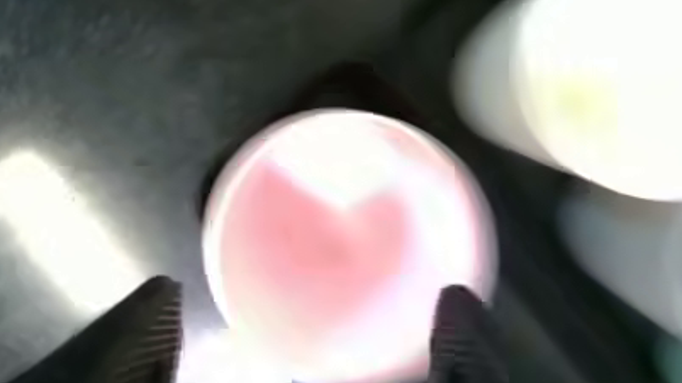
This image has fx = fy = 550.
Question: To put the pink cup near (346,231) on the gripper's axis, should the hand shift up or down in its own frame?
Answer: down

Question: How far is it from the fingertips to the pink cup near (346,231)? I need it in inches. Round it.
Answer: ~3in

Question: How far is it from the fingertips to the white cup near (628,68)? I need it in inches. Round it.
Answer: ~5in

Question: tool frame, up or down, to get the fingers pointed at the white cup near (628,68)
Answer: up

